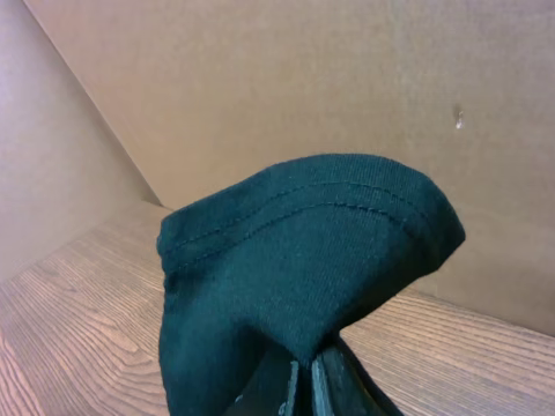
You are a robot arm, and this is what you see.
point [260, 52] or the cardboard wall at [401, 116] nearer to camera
The cardboard wall at [401, 116]

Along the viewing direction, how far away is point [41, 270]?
32.6 inches

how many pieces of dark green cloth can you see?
just one

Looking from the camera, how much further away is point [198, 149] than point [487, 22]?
14.5 inches

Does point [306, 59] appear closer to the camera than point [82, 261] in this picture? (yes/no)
Yes

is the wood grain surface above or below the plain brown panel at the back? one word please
below

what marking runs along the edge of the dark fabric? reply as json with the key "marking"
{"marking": "stitching"}

